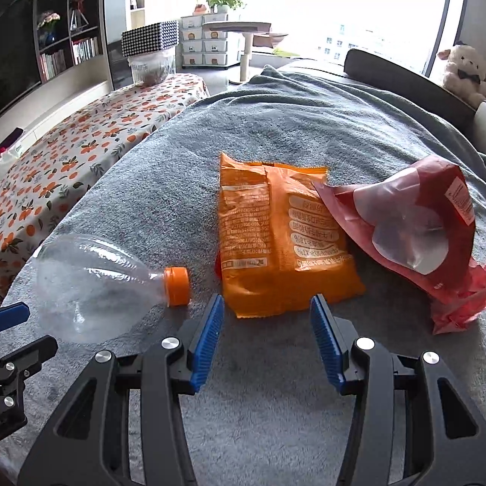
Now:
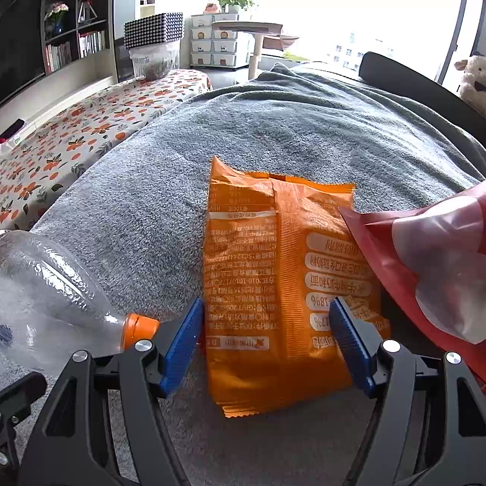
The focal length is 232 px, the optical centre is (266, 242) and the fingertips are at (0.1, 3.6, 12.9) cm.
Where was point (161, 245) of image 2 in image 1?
[186, 215]
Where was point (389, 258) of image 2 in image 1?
[352, 216]
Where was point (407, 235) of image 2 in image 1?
[364, 198]
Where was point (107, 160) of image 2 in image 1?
[128, 158]
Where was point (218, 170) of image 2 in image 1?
[225, 160]
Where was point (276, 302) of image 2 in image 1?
[270, 236]
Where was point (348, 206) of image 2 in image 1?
[321, 182]
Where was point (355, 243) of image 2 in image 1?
[324, 205]
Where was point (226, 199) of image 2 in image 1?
[232, 177]
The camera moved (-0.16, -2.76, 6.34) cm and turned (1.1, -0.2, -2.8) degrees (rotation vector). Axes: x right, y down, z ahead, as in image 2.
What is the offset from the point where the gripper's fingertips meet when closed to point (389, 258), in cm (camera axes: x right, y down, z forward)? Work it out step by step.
Same point in image 1: (352, 216)
Lens distortion: too large to triangulate
Depth ~ 13.9 cm
Right of the camera ~ 8.2 cm
Down from the camera ~ 1.1 cm
Offset = (right, down, depth) - fingertips = (8.2, 1.1, 13.9) - (0.1, 3.6, 12.9) = (8.1, -2.5, 1.0) cm
Between the fingers? no
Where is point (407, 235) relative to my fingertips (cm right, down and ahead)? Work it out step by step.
Same point in image 1: (364, 198)
Lens distortion: too large to triangulate
Depth ~ 13.8 cm
Right of the camera ~ 9.6 cm
Down from the camera ~ -0.5 cm
Offset = (right, down, depth) - fingertips = (9.6, -0.5, 13.8) - (0.1, 3.6, 12.9) = (9.5, -4.1, 0.9) cm
Between the fingers? no
